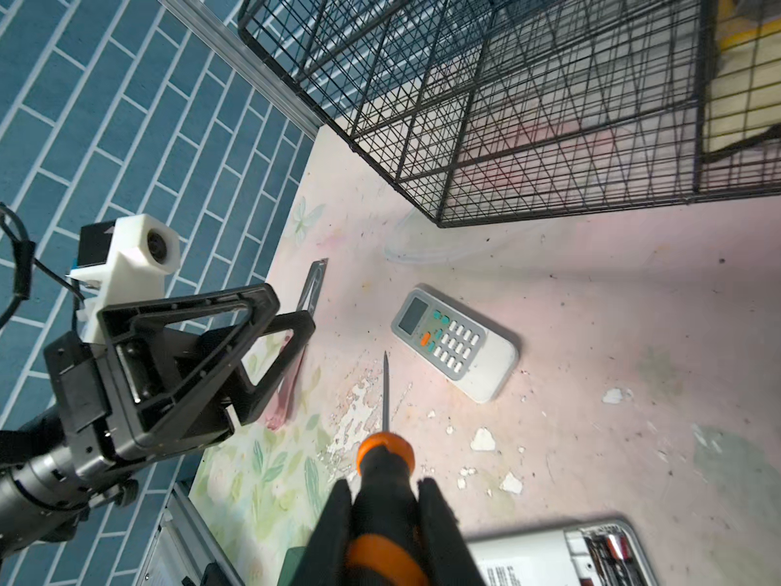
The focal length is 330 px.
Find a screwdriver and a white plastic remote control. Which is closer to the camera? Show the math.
Screwdriver: at (384, 558), depth: about 6.6 cm
White plastic remote control: at (469, 352), depth: about 29.3 cm
Comparison: 6.6 < 29.3
Closer to the camera: screwdriver
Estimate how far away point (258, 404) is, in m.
0.207
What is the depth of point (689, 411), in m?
0.203
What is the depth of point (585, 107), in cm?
31.1
